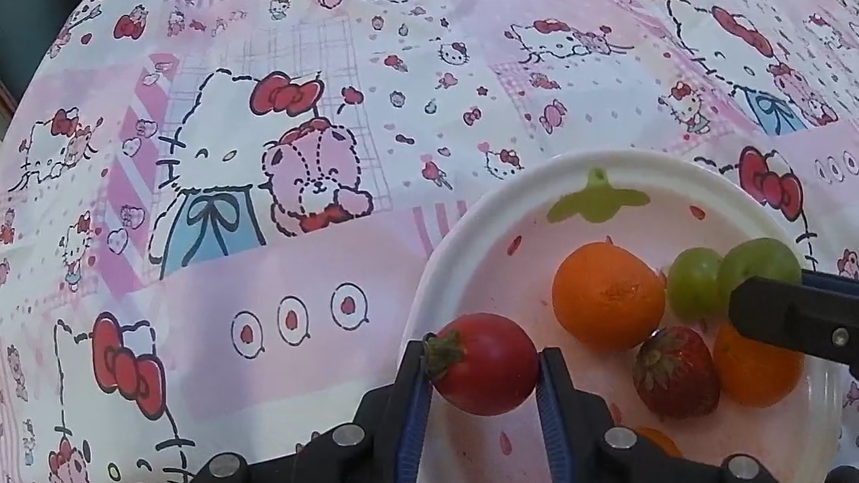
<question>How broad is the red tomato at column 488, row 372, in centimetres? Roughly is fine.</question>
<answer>3 centimetres.</answer>
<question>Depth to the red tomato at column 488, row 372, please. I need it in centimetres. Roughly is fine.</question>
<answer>10 centimetres.</answer>
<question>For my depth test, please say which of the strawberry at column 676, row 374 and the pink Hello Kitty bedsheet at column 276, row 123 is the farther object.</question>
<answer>The pink Hello Kitty bedsheet.</answer>
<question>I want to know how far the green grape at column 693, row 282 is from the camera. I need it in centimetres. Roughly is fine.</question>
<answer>16 centimetres.</answer>
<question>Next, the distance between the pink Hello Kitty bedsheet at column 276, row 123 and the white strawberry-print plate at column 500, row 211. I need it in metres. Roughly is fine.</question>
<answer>0.12 metres.</answer>
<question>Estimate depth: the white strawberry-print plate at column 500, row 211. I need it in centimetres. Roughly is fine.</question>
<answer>17 centimetres.</answer>
